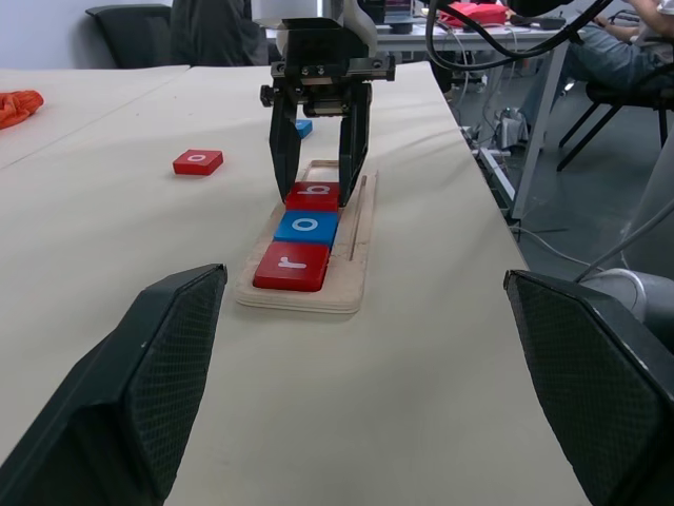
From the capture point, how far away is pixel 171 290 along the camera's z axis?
0.076 m

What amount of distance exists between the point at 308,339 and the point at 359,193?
0.119m

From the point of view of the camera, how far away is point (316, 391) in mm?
145

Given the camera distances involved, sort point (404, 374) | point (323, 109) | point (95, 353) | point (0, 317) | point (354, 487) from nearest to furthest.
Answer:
point (95, 353) < point (354, 487) < point (404, 374) < point (0, 317) < point (323, 109)

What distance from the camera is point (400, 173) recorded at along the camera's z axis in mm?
303

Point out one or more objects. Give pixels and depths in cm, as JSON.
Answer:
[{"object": "wooden tray", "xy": [352, 270], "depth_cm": 19.4}]

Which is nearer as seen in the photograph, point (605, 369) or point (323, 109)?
point (605, 369)

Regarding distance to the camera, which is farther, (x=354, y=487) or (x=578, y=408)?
(x=354, y=487)

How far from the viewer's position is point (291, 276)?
7.26 inches

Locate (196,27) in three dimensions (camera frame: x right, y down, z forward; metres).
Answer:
(-0.332, -0.535, 0.970)

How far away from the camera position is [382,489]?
0.372 ft

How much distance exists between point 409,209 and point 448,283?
7.4cm

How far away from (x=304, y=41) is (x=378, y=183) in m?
0.100

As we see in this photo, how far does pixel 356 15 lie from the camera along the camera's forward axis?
0.765 ft

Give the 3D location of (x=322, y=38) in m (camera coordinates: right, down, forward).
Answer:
(-0.008, -0.122, 0.233)

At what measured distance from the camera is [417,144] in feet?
1.179

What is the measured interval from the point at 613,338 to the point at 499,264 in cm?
14.9

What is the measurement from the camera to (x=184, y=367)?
0.245 feet
